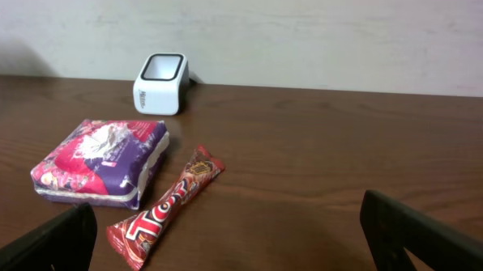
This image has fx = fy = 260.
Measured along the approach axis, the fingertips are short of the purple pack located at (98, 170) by 17 centimetres.
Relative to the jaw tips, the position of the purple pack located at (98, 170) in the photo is higher.
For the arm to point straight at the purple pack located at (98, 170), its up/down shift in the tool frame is 9 centimetres down.
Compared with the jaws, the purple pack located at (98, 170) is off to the left.
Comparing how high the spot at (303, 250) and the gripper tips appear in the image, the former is lower.
